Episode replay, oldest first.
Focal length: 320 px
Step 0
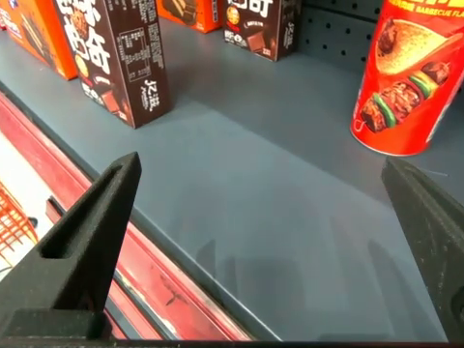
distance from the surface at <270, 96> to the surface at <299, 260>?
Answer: 21.1 centimetres
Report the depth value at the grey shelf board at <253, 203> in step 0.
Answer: 25.3 centimetres
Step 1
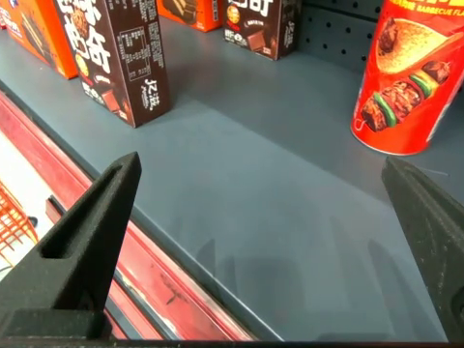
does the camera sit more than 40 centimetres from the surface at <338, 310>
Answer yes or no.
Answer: no
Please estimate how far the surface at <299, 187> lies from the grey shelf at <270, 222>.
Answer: 4.4 centimetres
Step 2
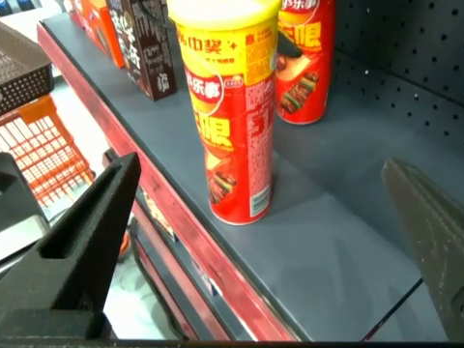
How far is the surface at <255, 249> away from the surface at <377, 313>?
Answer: 11.8 centimetres
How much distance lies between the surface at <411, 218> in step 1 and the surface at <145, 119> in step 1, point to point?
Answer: 27.3 centimetres
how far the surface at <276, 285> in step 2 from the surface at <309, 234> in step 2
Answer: 6.3 centimetres
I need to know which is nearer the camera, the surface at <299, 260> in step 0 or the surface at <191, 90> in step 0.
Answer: the surface at <299, 260> in step 0
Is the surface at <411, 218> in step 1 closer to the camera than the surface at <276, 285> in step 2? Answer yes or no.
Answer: yes
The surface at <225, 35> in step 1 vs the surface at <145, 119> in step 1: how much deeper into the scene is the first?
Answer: 14.1 centimetres
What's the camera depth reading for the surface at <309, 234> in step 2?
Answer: 31.6 centimetres
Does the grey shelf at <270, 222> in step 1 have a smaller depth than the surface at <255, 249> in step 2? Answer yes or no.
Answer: yes
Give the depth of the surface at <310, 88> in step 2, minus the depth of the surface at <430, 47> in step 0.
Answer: 17.8 centimetres
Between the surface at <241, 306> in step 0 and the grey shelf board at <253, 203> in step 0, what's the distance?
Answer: 8.5 centimetres
